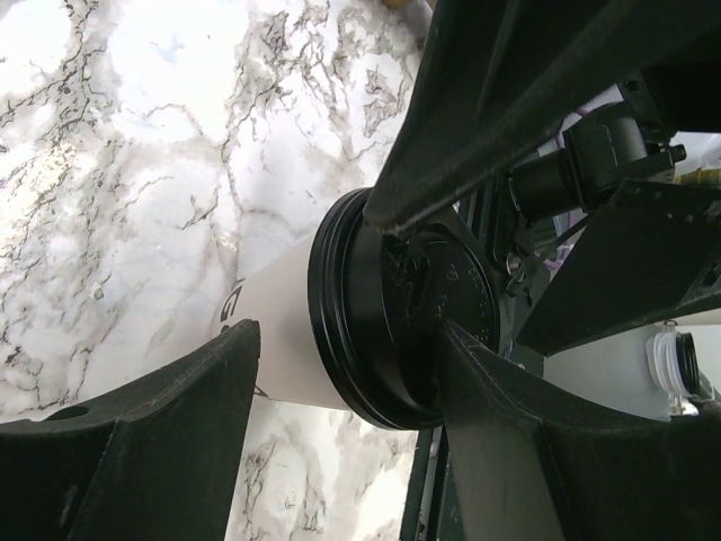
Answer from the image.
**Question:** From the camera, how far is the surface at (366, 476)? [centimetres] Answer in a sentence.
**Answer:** Looking through the camera, the surface at (366, 476) is about 26.6 cm away.

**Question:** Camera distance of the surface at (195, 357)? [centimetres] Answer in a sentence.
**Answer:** The surface at (195, 357) lies at roughly 10.9 cm from the camera.

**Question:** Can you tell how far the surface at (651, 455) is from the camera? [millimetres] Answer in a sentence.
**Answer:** The range from the camera to the surface at (651, 455) is 43 mm.

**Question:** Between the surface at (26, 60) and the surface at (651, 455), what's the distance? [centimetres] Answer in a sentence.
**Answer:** The real-world distance between the surface at (26, 60) and the surface at (651, 455) is approximately 25.6 cm.

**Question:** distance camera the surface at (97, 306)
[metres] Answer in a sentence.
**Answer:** The distance between the lens and the surface at (97, 306) is 0.189 m.

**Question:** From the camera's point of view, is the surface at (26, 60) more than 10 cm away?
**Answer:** Yes

